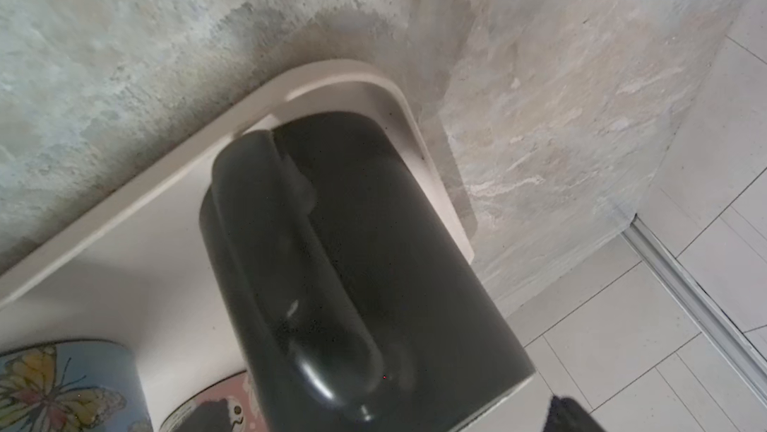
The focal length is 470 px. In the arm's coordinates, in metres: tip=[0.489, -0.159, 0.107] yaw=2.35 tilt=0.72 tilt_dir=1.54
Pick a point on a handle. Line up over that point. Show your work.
Handle: pixel (282, 242)
Spot straight below the gripper: (361, 378)
Offset right in the picture ≈ -0.003 m
Offset up in the picture ≈ 0.018 m
Picture right, in the arm's axes = (cos(yaw), sin(yaw)) = (cos(2.35), sin(2.35)) = (-0.703, 0.711)
Picture up, in the arm's axes = (-sin(yaw), cos(yaw)) = (-0.711, -0.703)
Move = offset right × picture right + offset up × picture up = -0.003 × (-0.703, 0.711) + 0.018 × (-0.711, -0.703) = (-0.011, -0.015) m
Goal = tip + move = (0.489, -0.159) + (-0.011, -0.015) = (0.478, -0.174) m
Distance to move = √((-0.011)² + (-0.015)²) = 0.019 m
Lined up before the move (within 0.02 m)? 0.019 < 0.02, so yes
